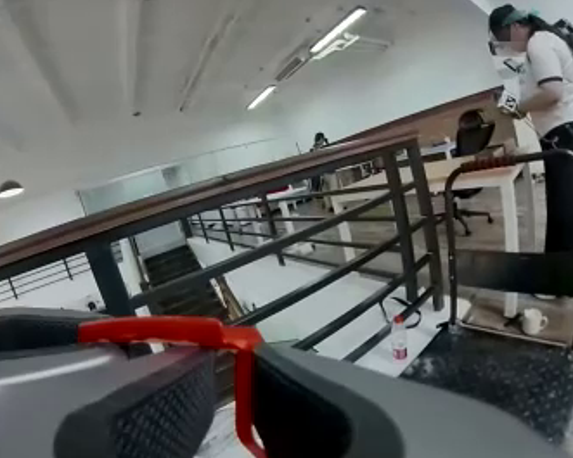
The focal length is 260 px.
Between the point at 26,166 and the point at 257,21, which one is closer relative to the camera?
the point at 257,21

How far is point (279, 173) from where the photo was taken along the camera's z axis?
754 mm

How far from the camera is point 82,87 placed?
3.388 metres

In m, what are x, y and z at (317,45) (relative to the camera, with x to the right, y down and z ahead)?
(0.609, -2.938, 3.753)

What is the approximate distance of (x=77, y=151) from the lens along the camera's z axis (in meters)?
4.521

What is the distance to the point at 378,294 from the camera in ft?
3.421

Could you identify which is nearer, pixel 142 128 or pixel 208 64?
pixel 208 64

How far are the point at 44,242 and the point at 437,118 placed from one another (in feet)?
17.105

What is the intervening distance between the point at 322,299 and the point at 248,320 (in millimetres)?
1415

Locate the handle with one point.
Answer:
(239, 386)

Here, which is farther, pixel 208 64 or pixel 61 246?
pixel 208 64

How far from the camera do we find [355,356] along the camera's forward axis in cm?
97.2

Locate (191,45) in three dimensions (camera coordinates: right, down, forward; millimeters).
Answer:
(-1460, -3066, 3571)

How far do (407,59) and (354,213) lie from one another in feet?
15.232

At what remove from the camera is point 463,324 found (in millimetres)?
1013

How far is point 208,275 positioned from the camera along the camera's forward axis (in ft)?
2.184

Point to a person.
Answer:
[560,130]

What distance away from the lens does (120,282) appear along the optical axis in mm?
529

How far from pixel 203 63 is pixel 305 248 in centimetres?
368.9
